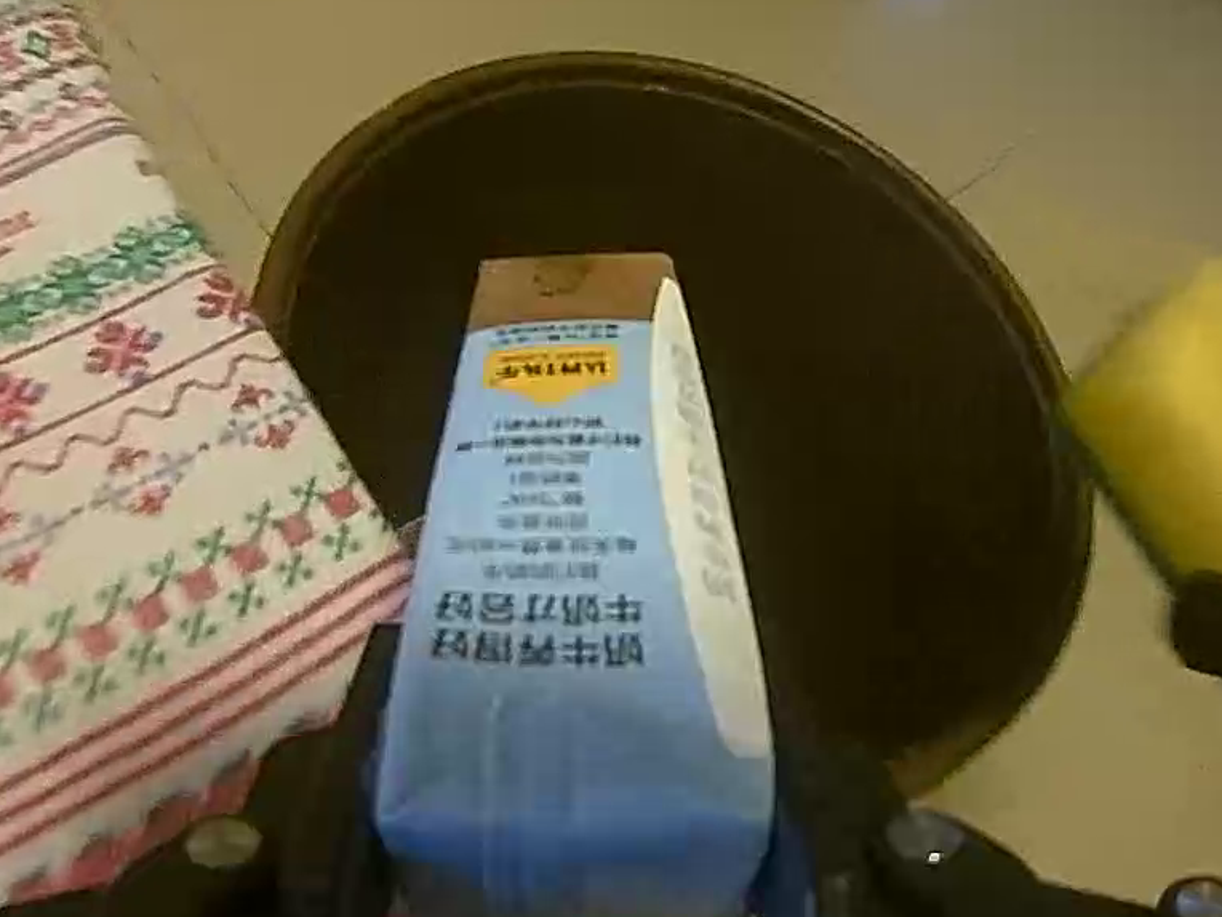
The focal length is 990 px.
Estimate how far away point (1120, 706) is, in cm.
58.2
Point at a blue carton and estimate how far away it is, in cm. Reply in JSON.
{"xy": [571, 792], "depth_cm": 8.0}
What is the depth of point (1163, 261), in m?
0.891
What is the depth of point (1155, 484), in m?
0.149
